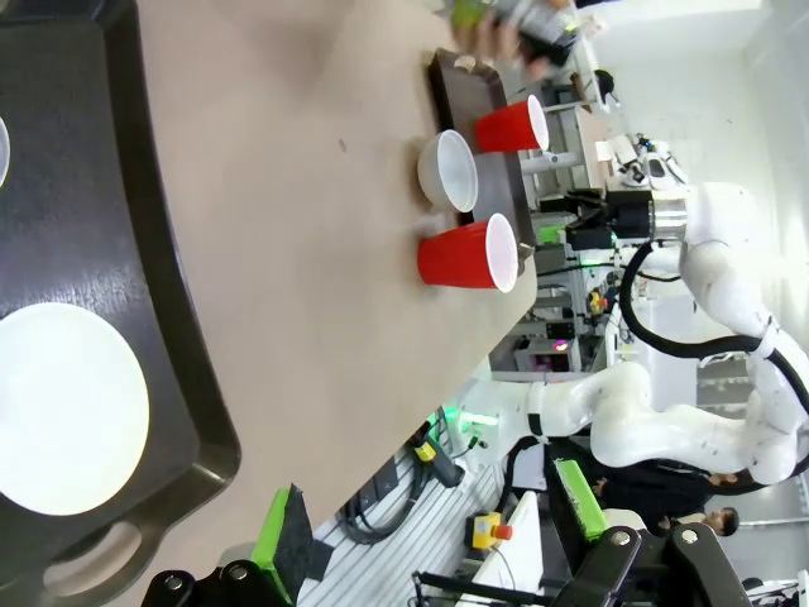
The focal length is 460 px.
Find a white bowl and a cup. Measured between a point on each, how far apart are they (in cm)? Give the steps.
White bowl: pixel (445, 195), depth ≈ 56.5 cm
Cup: pixel (473, 256), depth ≈ 53.4 cm
Offset across the image ≈ 8.6 cm
Depth offset = 56.5 − 53.4 = 3.1 cm
Distance = √(offset across the image² + depth offset²) = √(8.6² + 3.1²) = 9.1 cm
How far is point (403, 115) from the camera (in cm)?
57.6
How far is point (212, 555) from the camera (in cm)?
31.2
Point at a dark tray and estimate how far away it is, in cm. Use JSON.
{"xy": [85, 230], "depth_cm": 24.6}
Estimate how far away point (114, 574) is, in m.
0.221
